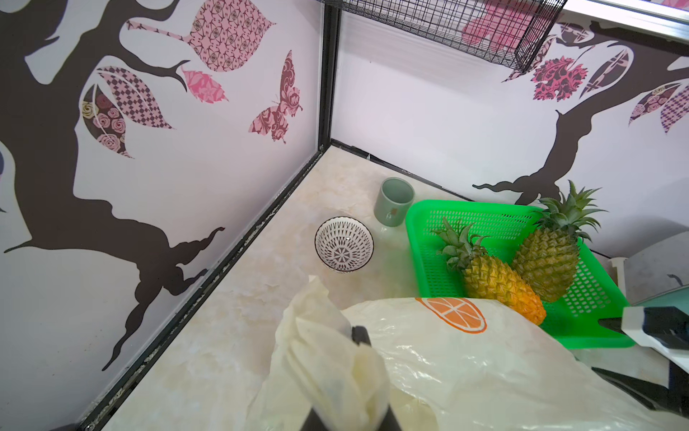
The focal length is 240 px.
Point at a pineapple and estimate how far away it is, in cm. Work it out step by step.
Pixel: (491, 280)
Opposite edges: (467, 293), (502, 261)
Apparent size = √((502 - 467)² + (293 - 261)²) = 47 px
Physical size ≈ 7.6 cm
Depth = focal length · physical size / apparent size = 240 · 7.6 / 47 = 38.8 cm
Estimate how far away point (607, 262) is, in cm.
59.3
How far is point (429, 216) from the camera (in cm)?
49.5
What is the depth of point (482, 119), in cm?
56.9
